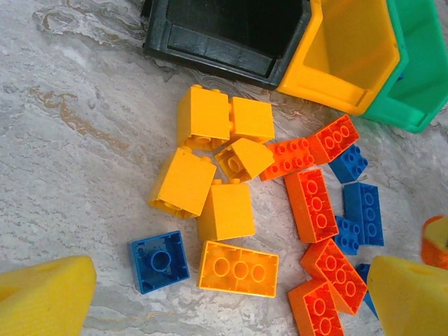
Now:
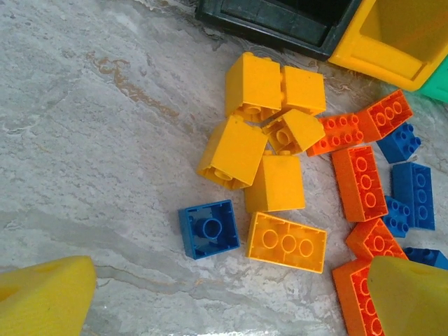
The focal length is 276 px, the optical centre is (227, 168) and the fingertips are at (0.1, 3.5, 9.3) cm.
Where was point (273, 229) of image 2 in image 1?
[224, 256]
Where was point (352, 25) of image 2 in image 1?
[295, 58]
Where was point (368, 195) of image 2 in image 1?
[319, 217]
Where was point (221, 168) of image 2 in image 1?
[169, 200]
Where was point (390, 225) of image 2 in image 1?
[341, 244]
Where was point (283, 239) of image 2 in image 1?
[235, 266]
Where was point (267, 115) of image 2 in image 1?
[217, 143]
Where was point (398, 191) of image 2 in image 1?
[349, 210]
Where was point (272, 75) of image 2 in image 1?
[220, 106]
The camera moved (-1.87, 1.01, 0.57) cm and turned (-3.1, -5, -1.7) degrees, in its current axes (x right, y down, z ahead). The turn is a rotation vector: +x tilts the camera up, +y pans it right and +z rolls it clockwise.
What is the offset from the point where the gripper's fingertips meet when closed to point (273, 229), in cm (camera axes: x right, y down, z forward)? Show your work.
Match in image 1: (224, 256)
Lens distortion: small
Corrected for the turn = (224, 256) rotated by (3.1, 5, 1.7) degrees = (246, 240)
Parallax in x = 246 - 273 = -27 px
Pixels from centre = 246 - 227 = 19 px
Depth = (focal length * move right - pixels from centre * move ahead) / parallax = (276 * (-1.87) - 19 * 0.57) / (-27) = (-516.12 - 10.83) / (-27) = -526.95 / (-27) = 19.5 cm
Right of the camera = (x - centre x) * depth / focal length = (273 - 227) * 19.5 / 276 = 3.2 cm
Down from the camera = (y - centre y) * depth / focal length = (229 - 168) * 19.5 / 276 = 4.3 cm
Offset = (right, down, depth) - fingertips = (3.2, 4.3, 19.5) - (0.1, 3.5, 9.3) = (3.1, 0.8, 10.2) cm
Is that point where the fingertips would close? no
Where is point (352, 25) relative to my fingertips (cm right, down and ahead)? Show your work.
Match in image 1: (295, 58)
Lens distortion: small
Corrected for the turn = (295, 58) rotated by (3.1, 5, 1.7) degrees = (327, 40)
Parallax in x = 327 - 352 = -25 px
Pixels from centre = 327 - 227 = 100 px
Depth = (focal length * move right - pixels from centre * move ahead) / parallax = (276 * (-1.87) - 100 * 0.57) / (-25) = (-516.12 - 57) / (-25) = -573.12 / (-25) = 22.9 cm
Right of the camera: about 10.5 cm
Down from the camera: about -12.0 cm
Offset = (right, down, depth) - fingertips = (10.5, -12.0, 22.9) - (0.1, 3.5, 9.3) = (10.4, -15.5, 13.6) cm
Is that point where the fingertips would close? no
